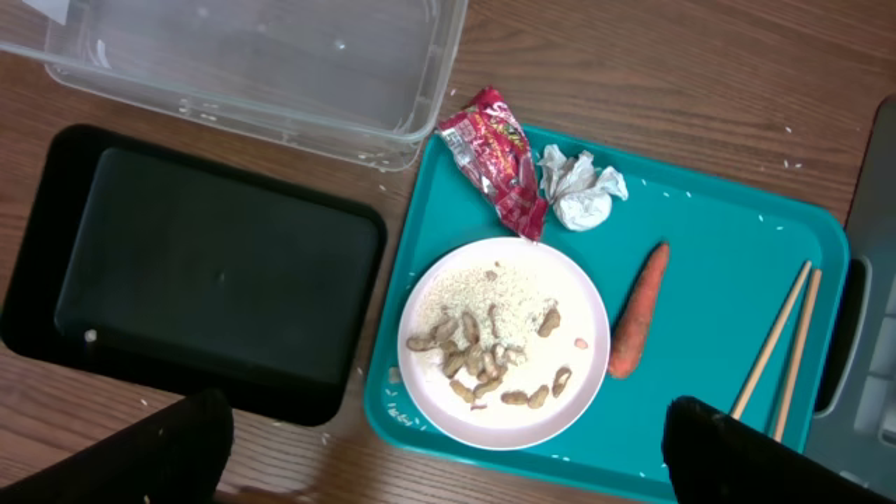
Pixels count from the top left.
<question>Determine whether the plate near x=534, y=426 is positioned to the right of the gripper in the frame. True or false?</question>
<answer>true</answer>
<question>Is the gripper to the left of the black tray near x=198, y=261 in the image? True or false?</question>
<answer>false</answer>
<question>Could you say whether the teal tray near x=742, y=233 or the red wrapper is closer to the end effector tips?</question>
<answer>red wrapper</answer>
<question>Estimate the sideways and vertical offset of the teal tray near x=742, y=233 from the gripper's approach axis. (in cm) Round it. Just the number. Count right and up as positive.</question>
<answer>28, -10</answer>
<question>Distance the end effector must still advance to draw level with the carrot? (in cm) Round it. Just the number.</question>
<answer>25</answer>
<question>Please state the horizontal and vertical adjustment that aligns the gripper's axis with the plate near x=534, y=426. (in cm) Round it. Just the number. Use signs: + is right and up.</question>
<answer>8, -25</answer>
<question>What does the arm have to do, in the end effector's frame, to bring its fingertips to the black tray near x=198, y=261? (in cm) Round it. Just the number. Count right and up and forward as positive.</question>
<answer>-22, -11, 28</answer>
